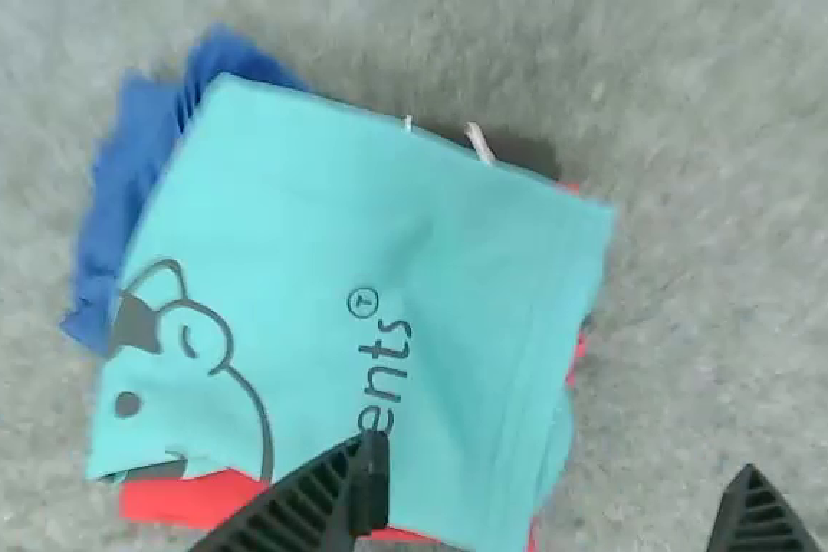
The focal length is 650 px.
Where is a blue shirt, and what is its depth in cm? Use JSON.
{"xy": [132, 201], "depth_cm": 28.1}
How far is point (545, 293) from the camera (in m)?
0.224
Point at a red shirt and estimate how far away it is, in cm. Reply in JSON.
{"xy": [176, 503], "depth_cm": 23.1}
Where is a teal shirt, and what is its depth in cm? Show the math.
Pixel: (348, 331)
Edge pixels: (122, 269), (570, 362)
Span in pixels = sqrt((570 - 122)^2 + (362 - 269)^2) = 458 px
Real span ≈ 15.9 cm
Depth = focal length * real span / span in pixels = 650 * 15.9 / 458 = 22.6 cm
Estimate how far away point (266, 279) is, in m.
0.222
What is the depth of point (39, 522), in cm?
29.1
